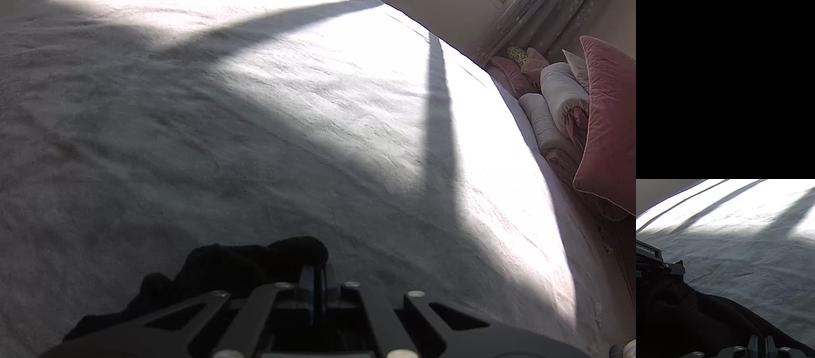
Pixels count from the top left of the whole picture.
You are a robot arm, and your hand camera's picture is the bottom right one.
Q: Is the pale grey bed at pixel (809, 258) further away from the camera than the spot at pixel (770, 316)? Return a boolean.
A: True
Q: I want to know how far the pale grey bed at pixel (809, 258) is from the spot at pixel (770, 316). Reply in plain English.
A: The distance from the pale grey bed at pixel (809, 258) to the spot at pixel (770, 316) is 10.7 cm.
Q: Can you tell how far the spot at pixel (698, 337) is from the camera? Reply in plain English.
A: Measured from the camera, the spot at pixel (698, 337) is 16.4 cm away.
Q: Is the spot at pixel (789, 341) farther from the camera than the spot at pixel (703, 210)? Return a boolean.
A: False
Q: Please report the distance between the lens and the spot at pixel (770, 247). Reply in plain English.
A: From the viewpoint of this photo, the spot at pixel (770, 247) is 28.8 cm away.
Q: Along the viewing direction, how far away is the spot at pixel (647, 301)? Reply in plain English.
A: In this image, the depth of the spot at pixel (647, 301) is roughly 24.0 cm.
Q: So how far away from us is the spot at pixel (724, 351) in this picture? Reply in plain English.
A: In camera coordinates, the spot at pixel (724, 351) has a depth of 9.0 cm.
